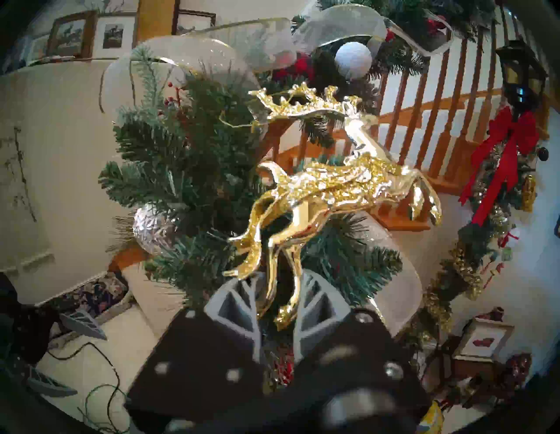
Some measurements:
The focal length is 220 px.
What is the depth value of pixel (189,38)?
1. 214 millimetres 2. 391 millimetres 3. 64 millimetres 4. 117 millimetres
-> 1
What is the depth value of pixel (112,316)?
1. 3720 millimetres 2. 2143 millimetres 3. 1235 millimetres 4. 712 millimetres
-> 3
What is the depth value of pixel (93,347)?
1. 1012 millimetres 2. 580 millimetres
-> 1
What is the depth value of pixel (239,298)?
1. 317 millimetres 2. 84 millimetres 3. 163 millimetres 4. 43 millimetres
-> 2
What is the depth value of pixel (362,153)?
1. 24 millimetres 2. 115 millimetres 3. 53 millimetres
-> 2
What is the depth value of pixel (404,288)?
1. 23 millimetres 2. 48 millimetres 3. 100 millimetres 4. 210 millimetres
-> 4
